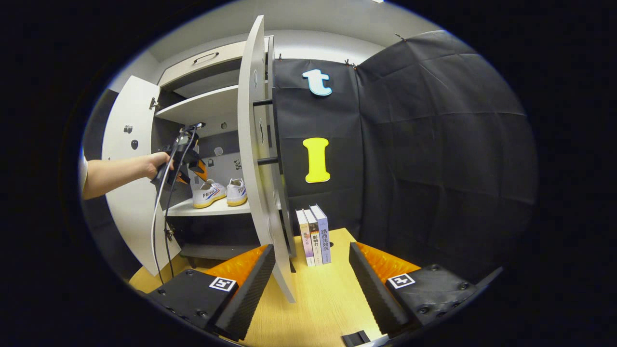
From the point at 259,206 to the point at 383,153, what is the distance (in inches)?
34.71

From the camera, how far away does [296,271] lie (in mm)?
493

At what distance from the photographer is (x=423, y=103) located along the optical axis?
517 mm

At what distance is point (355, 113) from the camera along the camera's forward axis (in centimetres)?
96.1

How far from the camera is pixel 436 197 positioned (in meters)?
0.551

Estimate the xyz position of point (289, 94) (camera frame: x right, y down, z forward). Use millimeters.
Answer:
(-120, -578, 808)

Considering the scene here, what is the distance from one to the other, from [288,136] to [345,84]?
2.086ft

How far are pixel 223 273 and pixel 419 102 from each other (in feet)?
3.035

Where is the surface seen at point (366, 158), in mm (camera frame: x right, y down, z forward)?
(399, -151, 1008)

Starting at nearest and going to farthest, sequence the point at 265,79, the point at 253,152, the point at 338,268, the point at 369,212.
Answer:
the point at 253,152
the point at 265,79
the point at 338,268
the point at 369,212

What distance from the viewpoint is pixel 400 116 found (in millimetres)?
680

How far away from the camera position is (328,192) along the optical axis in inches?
38.71

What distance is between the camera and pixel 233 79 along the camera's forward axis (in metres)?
0.523

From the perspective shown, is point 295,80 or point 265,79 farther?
point 295,80

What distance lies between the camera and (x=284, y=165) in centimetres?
86.6

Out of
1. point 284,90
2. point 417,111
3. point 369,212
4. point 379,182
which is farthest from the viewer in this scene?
point 369,212

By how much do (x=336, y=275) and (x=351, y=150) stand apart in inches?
33.02

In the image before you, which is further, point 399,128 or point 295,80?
point 295,80

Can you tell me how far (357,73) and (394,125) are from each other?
604mm

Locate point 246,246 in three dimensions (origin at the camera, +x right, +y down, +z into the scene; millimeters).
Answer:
(-239, 300, 498)

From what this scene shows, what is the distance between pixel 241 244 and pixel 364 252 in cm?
55.5

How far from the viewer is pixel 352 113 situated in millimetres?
954
